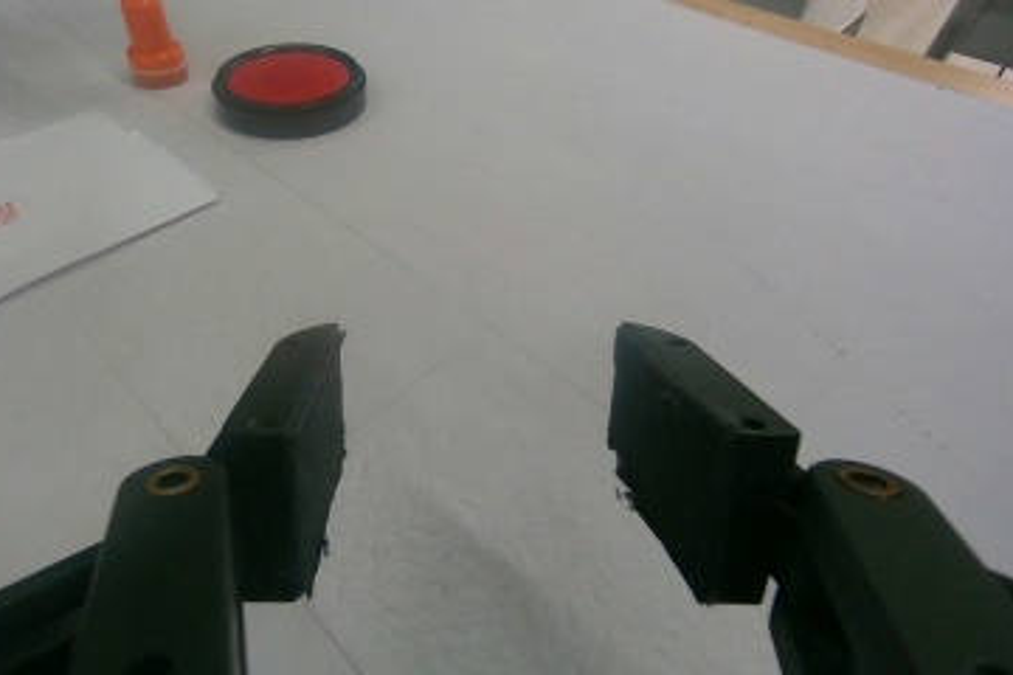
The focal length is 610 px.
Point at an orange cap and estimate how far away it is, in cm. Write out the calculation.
Location: (153, 52)
Endpoints: (132, 45), (176, 40)
Apparent size = sqrt((176 - 132)**2 + (45 - 40)**2) = 44 px
Real size ~ 2.0 cm
Distance from the camera = focal length * real size / apparent size = 610 * 2.0 / 44 = 27.7 cm
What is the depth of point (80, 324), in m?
0.186
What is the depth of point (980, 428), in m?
0.167
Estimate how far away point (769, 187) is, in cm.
24.6
